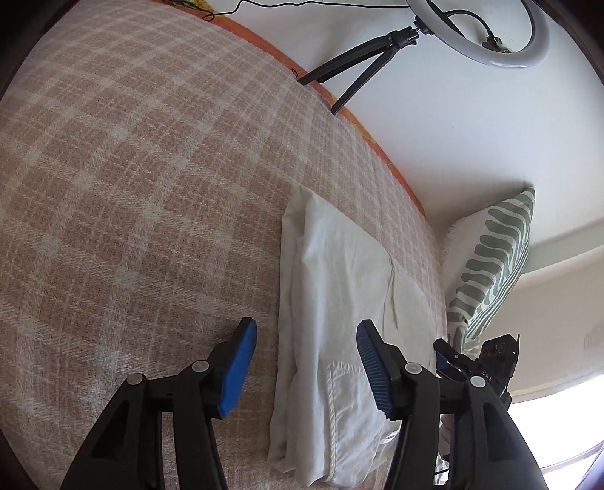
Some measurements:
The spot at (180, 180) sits 5 inches from the camera.
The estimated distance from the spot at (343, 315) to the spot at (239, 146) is 6 inches.
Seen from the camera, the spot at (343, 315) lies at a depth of 6 inches.
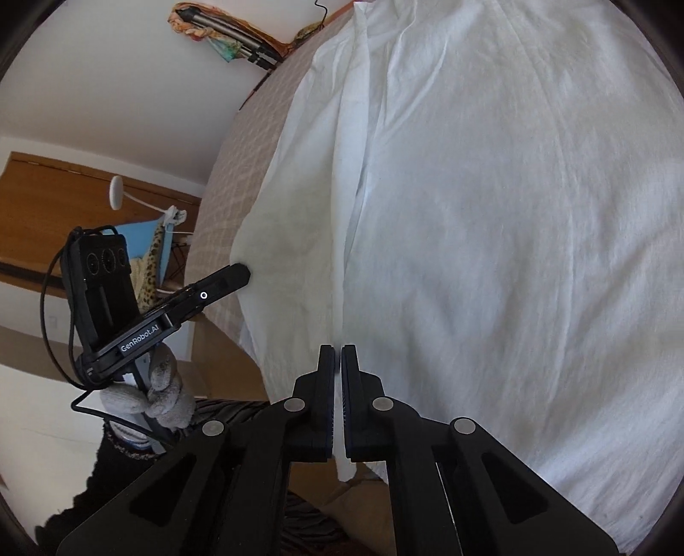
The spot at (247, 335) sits 10 inches from the camera.
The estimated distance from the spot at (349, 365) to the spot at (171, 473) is 3 inches.
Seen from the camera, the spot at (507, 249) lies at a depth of 4 inches.
